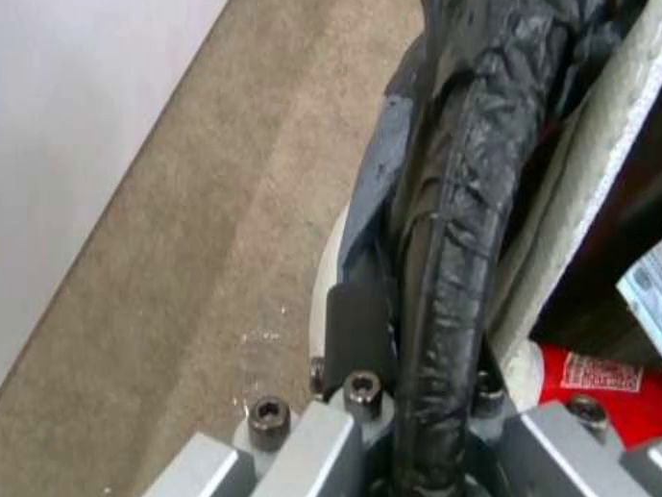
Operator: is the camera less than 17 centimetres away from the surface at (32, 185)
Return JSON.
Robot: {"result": false}
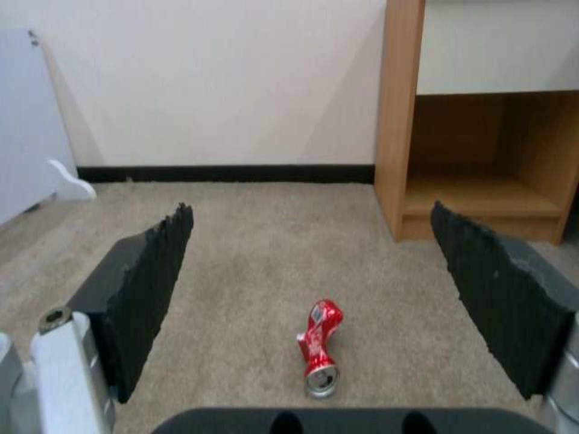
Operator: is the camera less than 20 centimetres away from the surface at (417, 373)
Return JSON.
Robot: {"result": false}
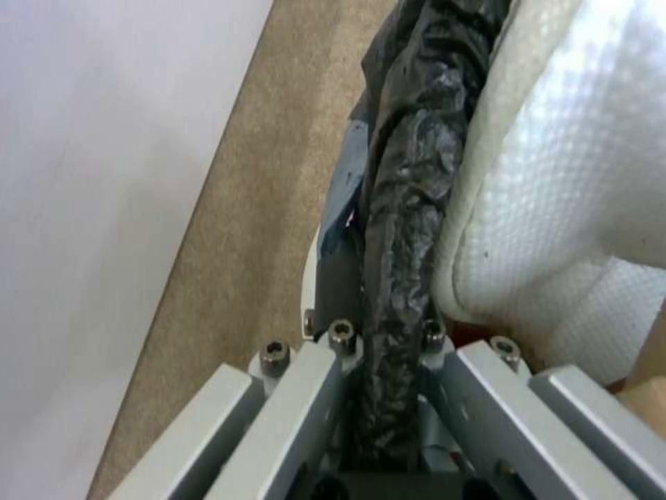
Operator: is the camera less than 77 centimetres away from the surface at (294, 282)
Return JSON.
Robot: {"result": true}
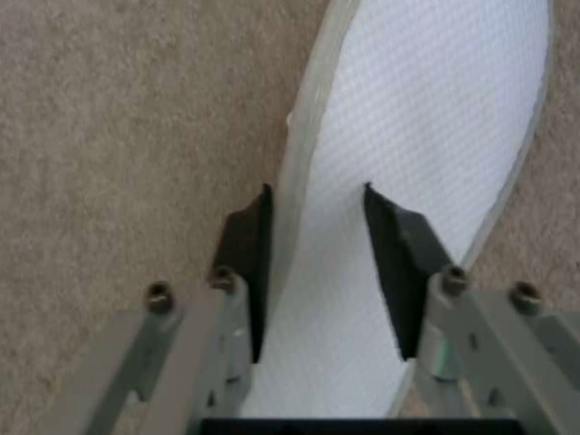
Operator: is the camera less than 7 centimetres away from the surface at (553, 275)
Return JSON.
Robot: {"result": false}
